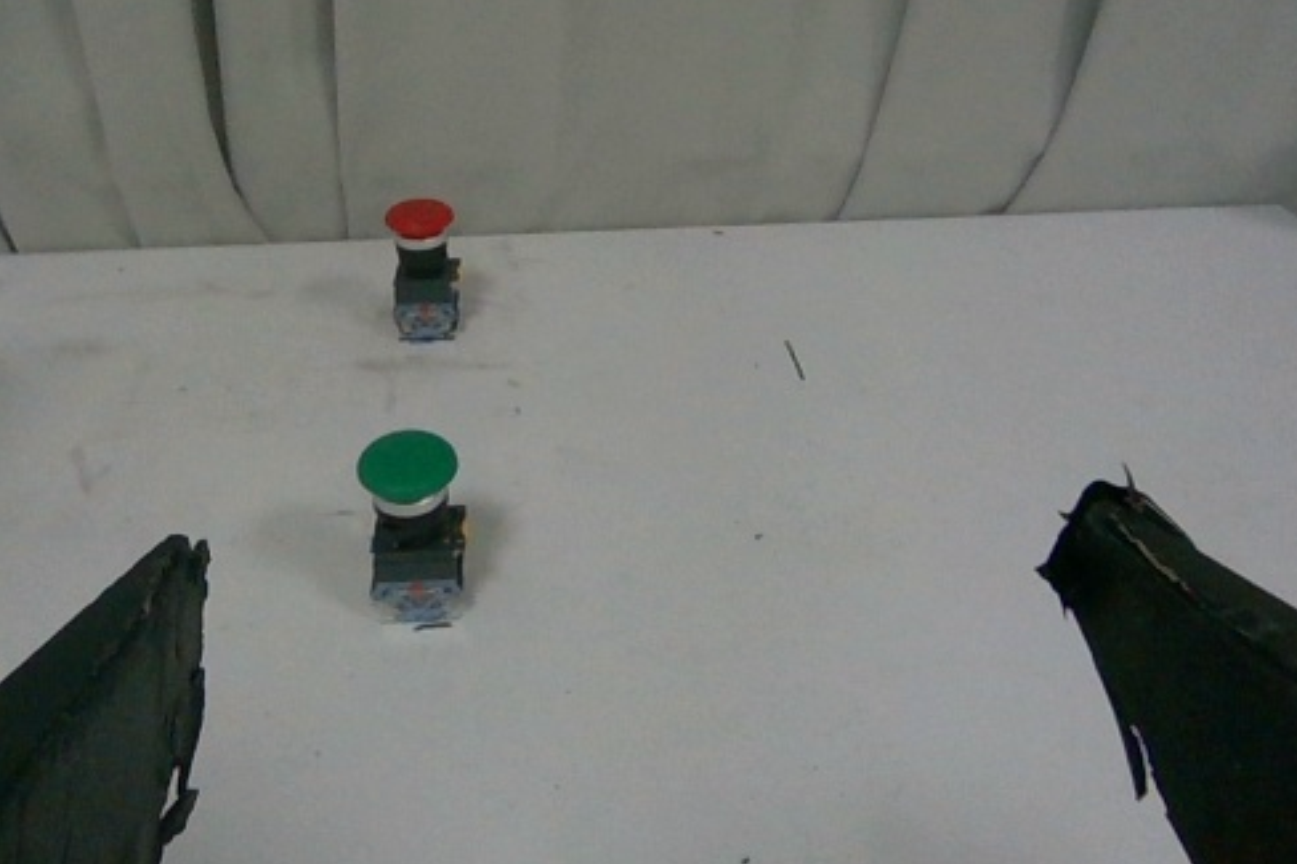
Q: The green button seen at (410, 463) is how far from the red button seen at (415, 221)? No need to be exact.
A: Straight-line distance, the red button seen at (415, 221) to the green button seen at (410, 463): 21 cm.
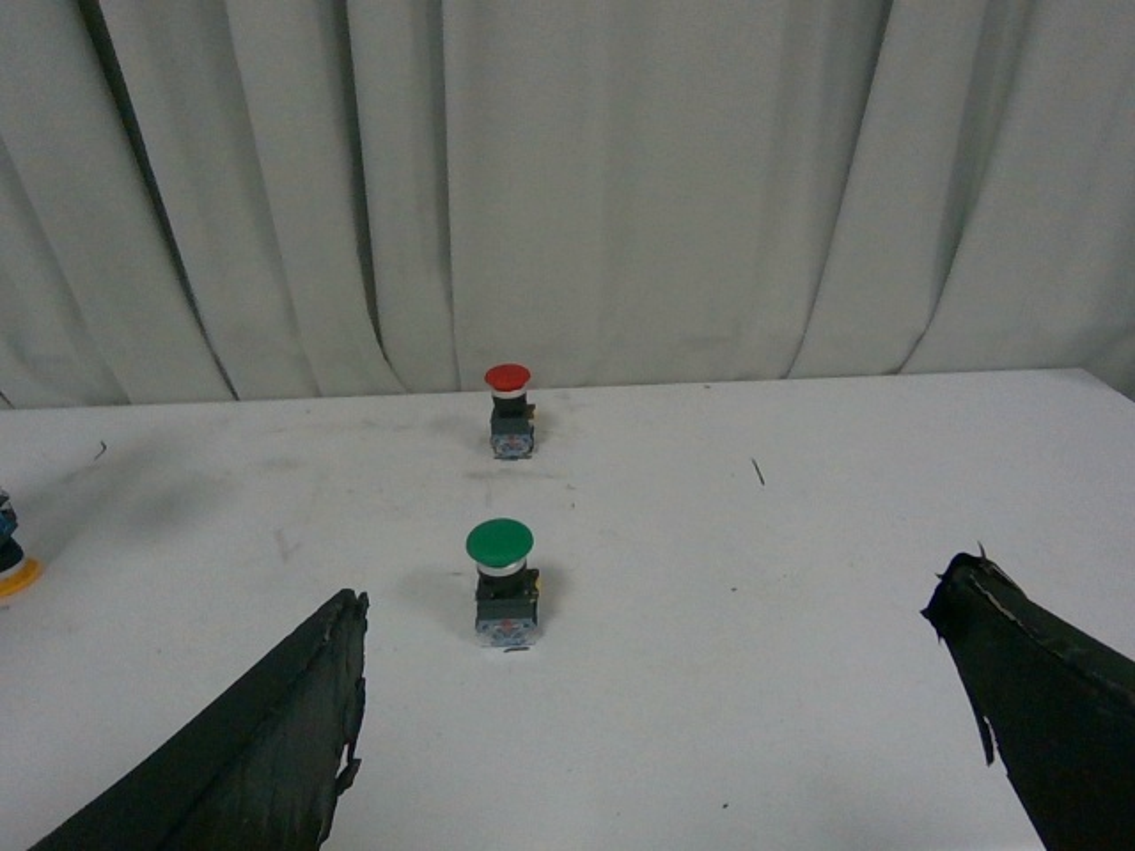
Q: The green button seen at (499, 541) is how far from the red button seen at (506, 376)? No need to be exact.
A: Straight-line distance, the red button seen at (506, 376) to the green button seen at (499, 541): 22 cm.
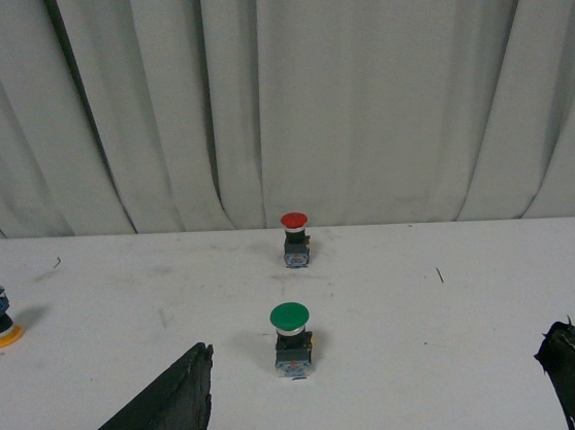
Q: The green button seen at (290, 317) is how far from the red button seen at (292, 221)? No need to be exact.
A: Straight-line distance, the red button seen at (292, 221) to the green button seen at (290, 317): 21 cm.
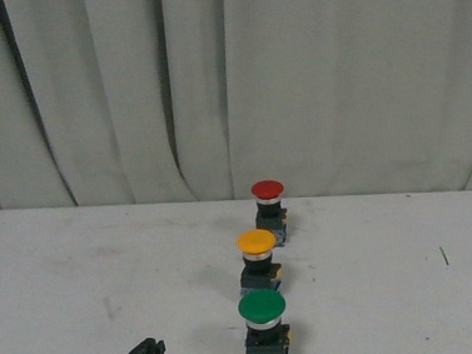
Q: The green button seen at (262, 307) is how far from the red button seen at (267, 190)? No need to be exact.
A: Straight-line distance, the red button seen at (267, 190) to the green button seen at (262, 307): 22 cm.
